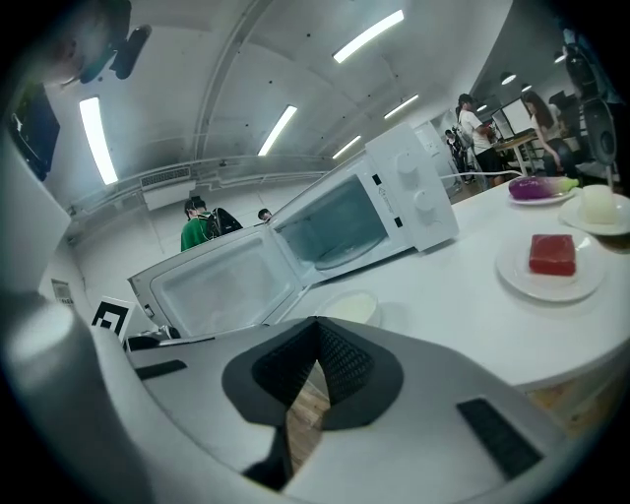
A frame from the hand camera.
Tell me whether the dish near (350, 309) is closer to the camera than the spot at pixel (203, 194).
yes

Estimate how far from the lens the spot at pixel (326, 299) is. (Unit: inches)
13.7 in

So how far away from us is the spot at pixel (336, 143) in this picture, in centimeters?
483.0 cm

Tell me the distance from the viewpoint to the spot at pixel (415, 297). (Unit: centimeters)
19.2 cm

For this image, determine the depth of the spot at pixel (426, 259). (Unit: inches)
10.2 in

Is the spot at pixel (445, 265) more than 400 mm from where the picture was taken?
no

